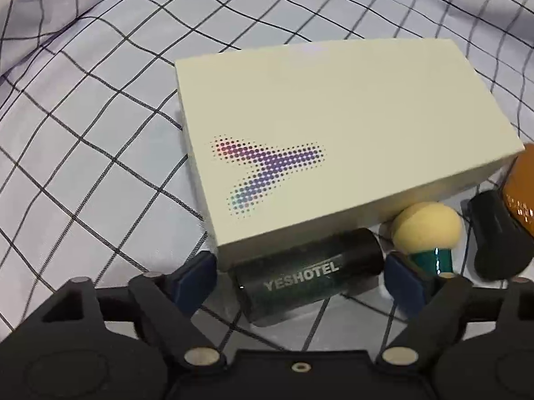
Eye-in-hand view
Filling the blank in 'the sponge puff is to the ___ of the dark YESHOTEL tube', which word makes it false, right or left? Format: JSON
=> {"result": "left"}
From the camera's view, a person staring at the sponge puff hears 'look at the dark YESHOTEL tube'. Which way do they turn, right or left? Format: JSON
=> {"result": "left"}
